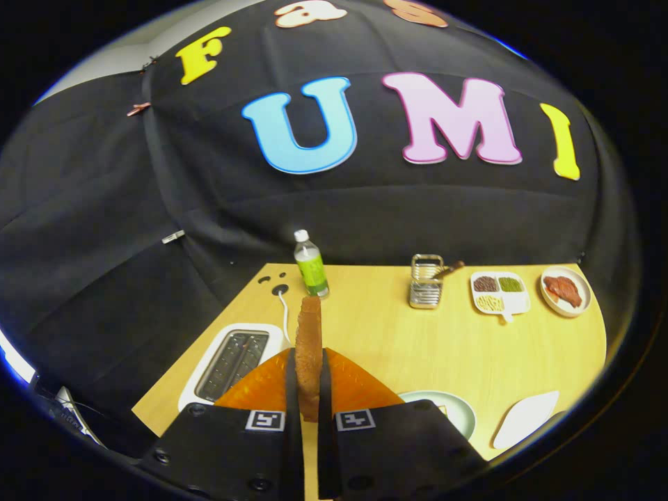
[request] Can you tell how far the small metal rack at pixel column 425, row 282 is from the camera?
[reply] Around 488mm
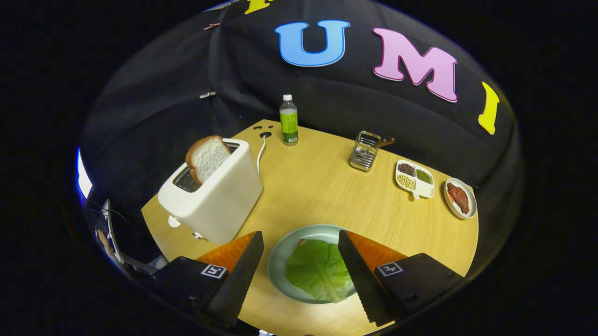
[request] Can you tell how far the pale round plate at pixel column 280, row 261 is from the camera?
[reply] Around 240mm
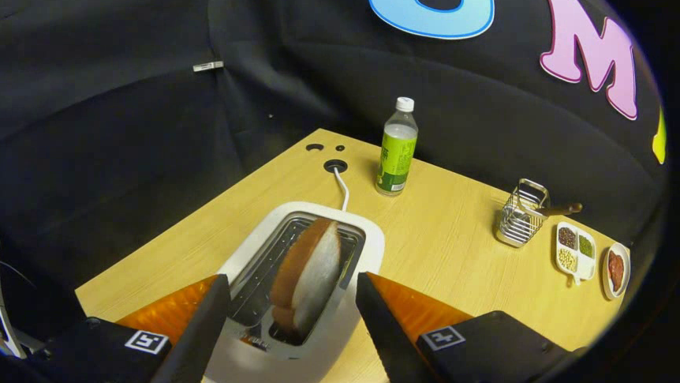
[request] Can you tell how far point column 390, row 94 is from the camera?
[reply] Around 592mm
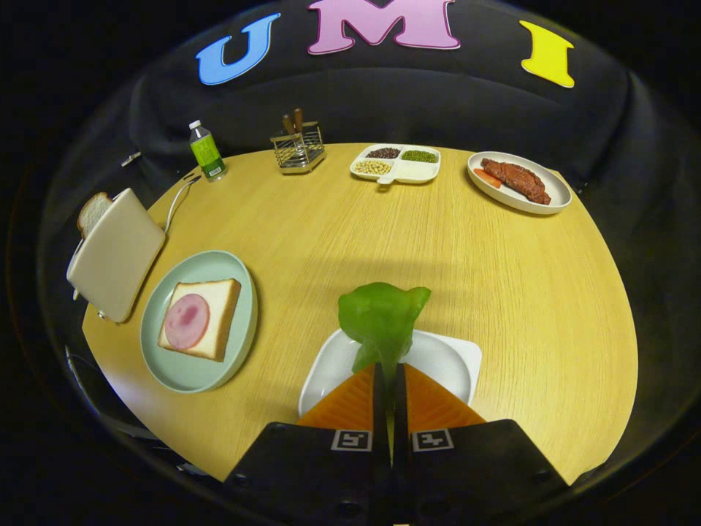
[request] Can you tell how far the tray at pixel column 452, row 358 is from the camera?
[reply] Around 171mm
